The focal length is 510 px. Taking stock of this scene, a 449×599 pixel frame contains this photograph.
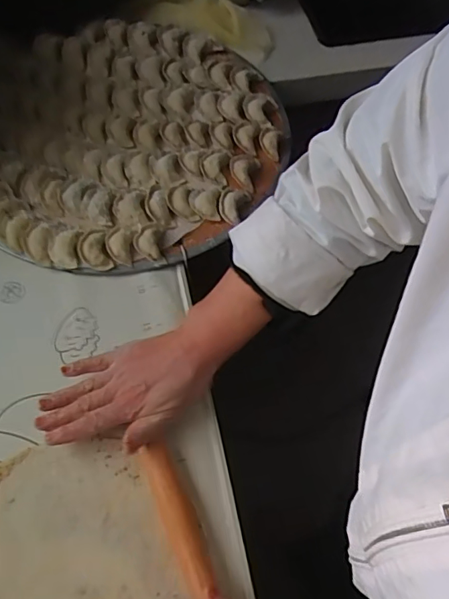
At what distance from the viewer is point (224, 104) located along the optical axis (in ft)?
2.171

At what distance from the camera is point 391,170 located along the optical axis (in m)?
0.336

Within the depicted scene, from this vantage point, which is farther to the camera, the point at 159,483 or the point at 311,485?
the point at 311,485

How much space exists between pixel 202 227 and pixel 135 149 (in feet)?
0.479

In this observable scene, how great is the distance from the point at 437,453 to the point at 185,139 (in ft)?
1.723

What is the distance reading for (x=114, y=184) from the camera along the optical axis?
602mm

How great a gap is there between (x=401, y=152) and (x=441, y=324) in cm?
12.7

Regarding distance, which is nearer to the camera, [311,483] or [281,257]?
[281,257]

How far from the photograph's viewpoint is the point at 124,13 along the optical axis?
2.546ft

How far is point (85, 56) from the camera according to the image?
0.701m

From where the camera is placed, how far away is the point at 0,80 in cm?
65.5

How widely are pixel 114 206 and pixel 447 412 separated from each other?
1.446 feet

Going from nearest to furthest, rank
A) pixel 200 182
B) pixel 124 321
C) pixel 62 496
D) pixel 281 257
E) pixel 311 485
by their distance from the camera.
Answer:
pixel 281 257
pixel 62 496
pixel 124 321
pixel 200 182
pixel 311 485

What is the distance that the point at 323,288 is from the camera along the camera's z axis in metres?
0.428

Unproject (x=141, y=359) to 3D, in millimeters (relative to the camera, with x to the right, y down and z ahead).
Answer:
(-78, 55, 475)

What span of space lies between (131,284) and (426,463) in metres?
0.381

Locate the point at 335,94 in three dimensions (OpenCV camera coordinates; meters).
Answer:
(0.167, -0.310, 0.759)

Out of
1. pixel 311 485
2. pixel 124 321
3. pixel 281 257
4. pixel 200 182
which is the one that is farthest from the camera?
pixel 311 485

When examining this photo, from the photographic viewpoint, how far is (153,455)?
1.463 feet

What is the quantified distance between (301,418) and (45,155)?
53.9cm

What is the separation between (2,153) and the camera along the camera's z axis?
61.5cm

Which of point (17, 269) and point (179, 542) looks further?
point (17, 269)

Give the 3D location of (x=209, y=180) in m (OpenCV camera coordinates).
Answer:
(-0.019, -0.146, 0.616)
